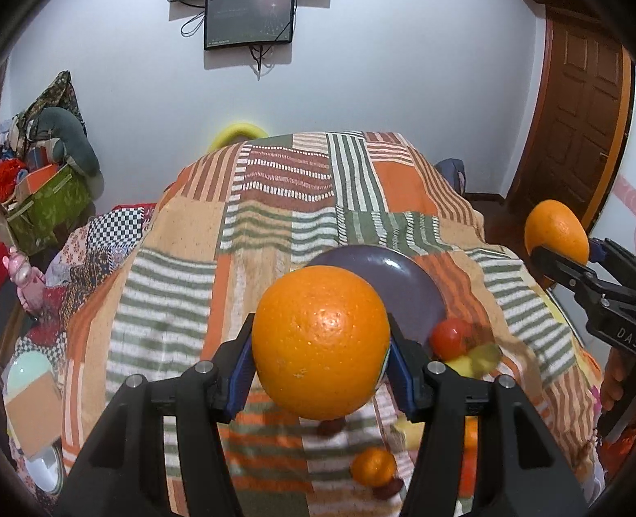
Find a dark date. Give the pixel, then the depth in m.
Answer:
(331, 426), 0.190 m

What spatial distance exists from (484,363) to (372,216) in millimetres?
308

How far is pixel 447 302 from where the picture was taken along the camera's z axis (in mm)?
295

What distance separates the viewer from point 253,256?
1.078 feet

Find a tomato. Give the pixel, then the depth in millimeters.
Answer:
(449, 338), 212 millimeters

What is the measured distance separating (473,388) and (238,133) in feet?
4.180

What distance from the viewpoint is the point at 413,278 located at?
1.047 ft

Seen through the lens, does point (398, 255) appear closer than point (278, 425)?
No

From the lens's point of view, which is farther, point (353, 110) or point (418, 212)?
point (353, 110)

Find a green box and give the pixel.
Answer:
[48,199]

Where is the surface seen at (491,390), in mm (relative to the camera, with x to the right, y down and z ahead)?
(56, 43, 58)

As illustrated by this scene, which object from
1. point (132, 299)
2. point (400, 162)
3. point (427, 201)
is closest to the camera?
point (132, 299)

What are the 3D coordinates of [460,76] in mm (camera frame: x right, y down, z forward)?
(869, -1114, 1037)

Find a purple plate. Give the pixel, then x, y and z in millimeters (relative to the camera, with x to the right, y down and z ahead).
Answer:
(407,285), at (117, 36, 314)

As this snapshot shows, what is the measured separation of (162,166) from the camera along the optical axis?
42.49 inches

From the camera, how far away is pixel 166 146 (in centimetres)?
101.5

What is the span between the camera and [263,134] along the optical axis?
1.119 meters

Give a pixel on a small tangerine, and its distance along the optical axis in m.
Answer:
(372, 467), 0.140 m

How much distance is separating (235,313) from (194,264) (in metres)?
0.100

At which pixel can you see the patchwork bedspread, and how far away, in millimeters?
(178, 277), 301 millimeters

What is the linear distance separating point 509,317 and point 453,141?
1525 millimetres

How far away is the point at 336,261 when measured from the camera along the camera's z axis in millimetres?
332

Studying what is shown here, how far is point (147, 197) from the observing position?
1.164m
